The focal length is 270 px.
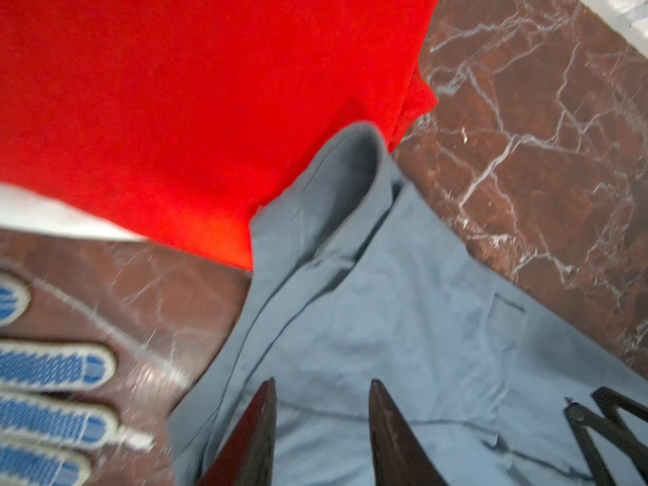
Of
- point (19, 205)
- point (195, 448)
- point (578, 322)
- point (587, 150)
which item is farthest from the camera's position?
point (578, 322)

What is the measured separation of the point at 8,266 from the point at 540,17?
45.9cm

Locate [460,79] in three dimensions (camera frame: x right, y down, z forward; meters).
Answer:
(0.119, -0.133, 0.237)

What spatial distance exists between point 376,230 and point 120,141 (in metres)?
0.155

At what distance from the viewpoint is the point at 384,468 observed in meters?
0.073

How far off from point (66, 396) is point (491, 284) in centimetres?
35.4

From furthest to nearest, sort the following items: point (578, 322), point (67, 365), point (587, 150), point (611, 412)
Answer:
point (578, 322) > point (587, 150) > point (611, 412) > point (67, 365)

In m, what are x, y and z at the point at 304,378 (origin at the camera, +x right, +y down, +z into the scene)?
(-0.016, 0.106, 0.229)

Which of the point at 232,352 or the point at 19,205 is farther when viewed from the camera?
the point at 232,352

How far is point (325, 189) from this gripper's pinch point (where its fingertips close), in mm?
110

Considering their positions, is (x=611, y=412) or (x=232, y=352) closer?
(x=232, y=352)

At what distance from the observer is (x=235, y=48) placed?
0.497ft

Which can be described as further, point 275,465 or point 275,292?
point 275,465

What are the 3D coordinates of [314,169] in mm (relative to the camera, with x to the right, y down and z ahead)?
(-6, -41, 164)

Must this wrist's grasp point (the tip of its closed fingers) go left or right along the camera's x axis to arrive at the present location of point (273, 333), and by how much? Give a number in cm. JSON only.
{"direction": "left", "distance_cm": 3.7}

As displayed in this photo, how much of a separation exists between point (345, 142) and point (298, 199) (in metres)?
0.043

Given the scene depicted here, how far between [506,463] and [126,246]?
40.6cm

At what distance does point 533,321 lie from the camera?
27.8 cm

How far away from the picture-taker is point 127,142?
0.472 ft

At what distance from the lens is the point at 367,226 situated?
0.179 m

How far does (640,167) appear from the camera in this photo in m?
0.294

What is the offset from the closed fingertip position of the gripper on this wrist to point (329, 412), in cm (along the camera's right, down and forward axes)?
(0.6, 8.8, 14.4)

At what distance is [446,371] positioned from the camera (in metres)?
0.261

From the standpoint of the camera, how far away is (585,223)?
28.4 cm

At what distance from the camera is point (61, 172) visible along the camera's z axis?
14.1 cm

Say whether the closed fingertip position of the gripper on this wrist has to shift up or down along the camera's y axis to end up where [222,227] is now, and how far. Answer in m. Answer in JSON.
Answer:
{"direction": "up", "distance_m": 0.059}

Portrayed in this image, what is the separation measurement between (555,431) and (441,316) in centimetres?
20.0
